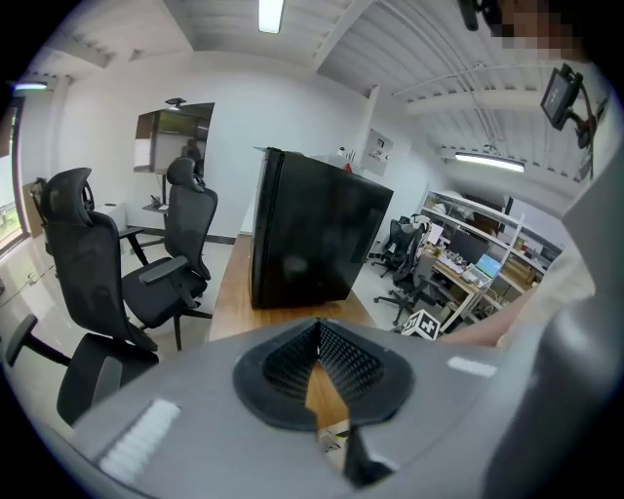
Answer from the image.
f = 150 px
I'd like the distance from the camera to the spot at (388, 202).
41.9 cm.

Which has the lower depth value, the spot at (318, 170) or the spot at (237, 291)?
The spot at (318, 170).

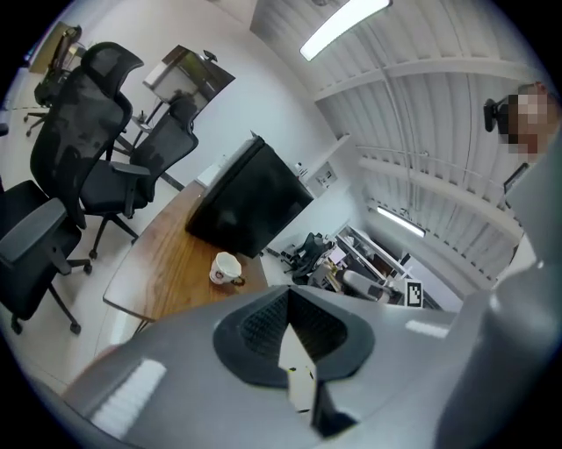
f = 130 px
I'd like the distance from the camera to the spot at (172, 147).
67.4 cm.

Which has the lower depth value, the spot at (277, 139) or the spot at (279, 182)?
The spot at (279, 182).

